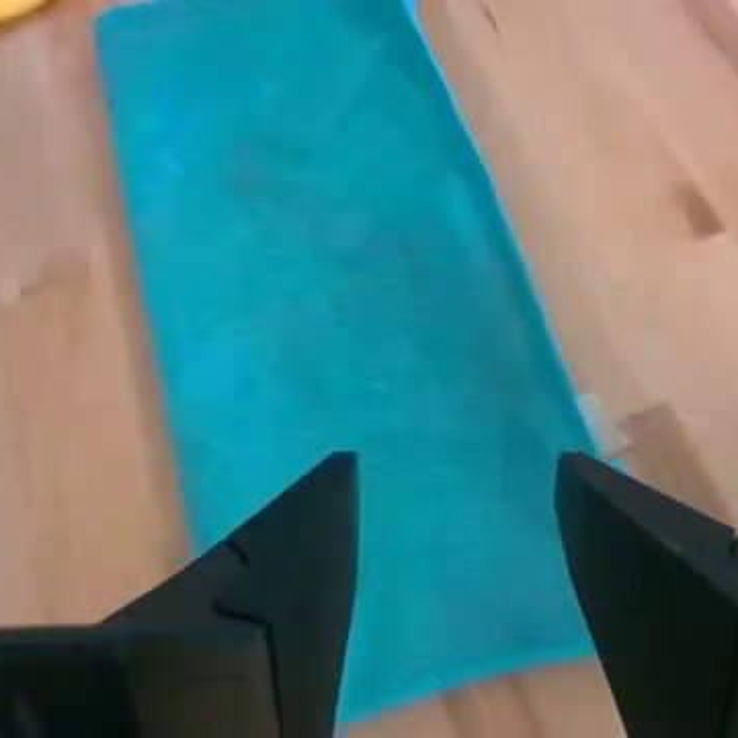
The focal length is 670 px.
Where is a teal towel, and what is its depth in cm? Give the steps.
Pixel: (347, 320)
Opposite edges: (162, 379), (538, 301)
Size in pixels = sqrt((538 - 162)^2 + (379 - 301)^2) = 384 px
True size ≈ 14.0 cm
Distance from the camera = focal length * true size / size in pixels = 670 * 14.0 / 384 = 24.4 cm
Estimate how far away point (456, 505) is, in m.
0.21
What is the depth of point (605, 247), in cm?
22.9
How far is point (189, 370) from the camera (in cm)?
24.7
